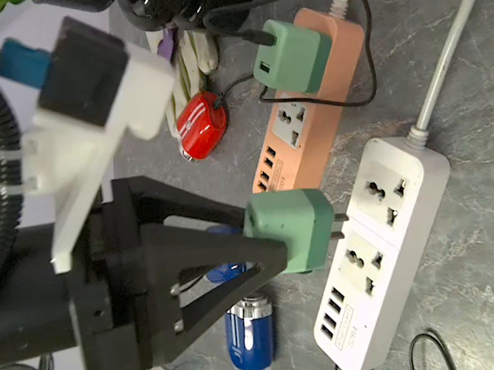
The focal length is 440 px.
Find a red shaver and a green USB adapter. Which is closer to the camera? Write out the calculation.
Red shaver: at (202, 124), depth ≈ 46.4 cm
Green USB adapter: at (289, 231), depth ≈ 23.3 cm
Comparison: 23.3 < 46.4
Closer to the camera: green USB adapter
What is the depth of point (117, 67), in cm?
16.5
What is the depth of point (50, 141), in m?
0.169
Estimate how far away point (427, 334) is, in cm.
29.9
